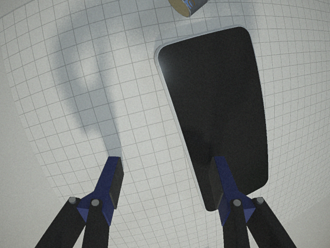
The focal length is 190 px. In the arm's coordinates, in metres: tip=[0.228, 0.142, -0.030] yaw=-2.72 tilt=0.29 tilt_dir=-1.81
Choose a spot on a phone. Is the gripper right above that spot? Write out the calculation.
Phone: pixel (217, 105)
Going straight down, the gripper lands at: (163, 160)
Error right in the picture ≈ 0.038 m
Error up in the picture ≈ 0.045 m
Picture right, in the arm's axes = (cos(yaw), sin(yaw)) = (cos(-2.72), sin(-2.72)) = (-0.912, -0.409)
Picture up, in the arm's axes = (-sin(yaw), cos(yaw)) = (0.409, -0.912)
Move = error right × picture right + error up × picture up = 0.038 × (-0.912, -0.409) + 0.045 × (0.409, -0.912) = (-0.016, -0.057) m
Target = tip + move = (0.228, 0.142) + (-0.016, -0.057) = (0.212, 0.085) m
Distance to move = √((-0.016)² + (-0.057)²) = 0.059 m
Lined up (within 0.02 m)? 0.059 ≥ 0.02, so no
